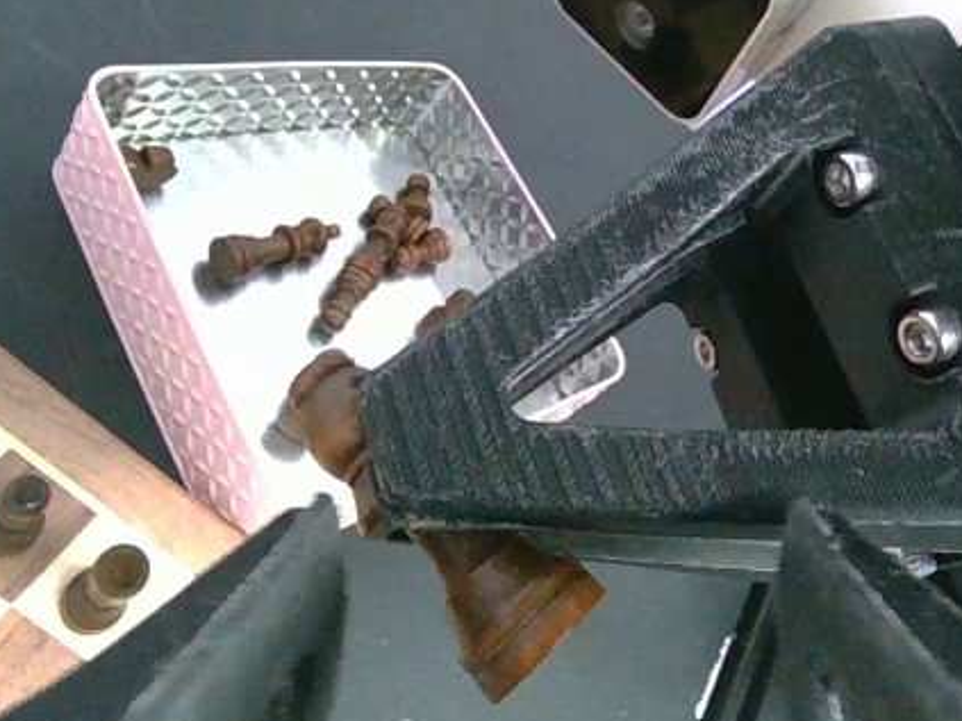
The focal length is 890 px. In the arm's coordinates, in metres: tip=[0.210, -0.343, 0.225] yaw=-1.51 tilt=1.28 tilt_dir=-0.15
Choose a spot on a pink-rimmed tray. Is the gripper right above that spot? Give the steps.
Pink-rimmed tray: at (169, 292)
Where the gripper would land: (564, 559)
Error right in the picture ≈ -0.037 m
Error up in the picture ≈ 0.137 m
Picture right, in the arm's axes = (cos(yaw), sin(yaw)) = (cos(-1.51), sin(-1.51)) = (0.061, -0.998)
Picture up, in the arm's axes = (-sin(yaw), cos(yaw)) = (0.998, 0.061)
Move = error right × picture right + error up × picture up = -0.037 × (0.061, -0.998) + 0.137 × (0.998, 0.061) = (0.134, 0.045) m
New position = tip + move = (0.210, -0.343) + (0.134, 0.045) = (0.344, -0.298) m
Distance to move = √(0.134² + 0.045²) = 0.141 m
Lined up (within 0.02 m)? 0.141 ≥ 0.02, so no
